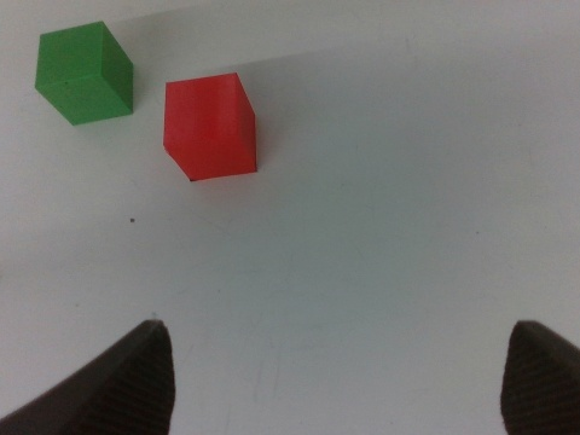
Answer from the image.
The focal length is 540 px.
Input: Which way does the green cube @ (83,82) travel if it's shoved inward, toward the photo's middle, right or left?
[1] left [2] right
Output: 2
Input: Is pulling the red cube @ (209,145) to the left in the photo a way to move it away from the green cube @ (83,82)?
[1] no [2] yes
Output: 1
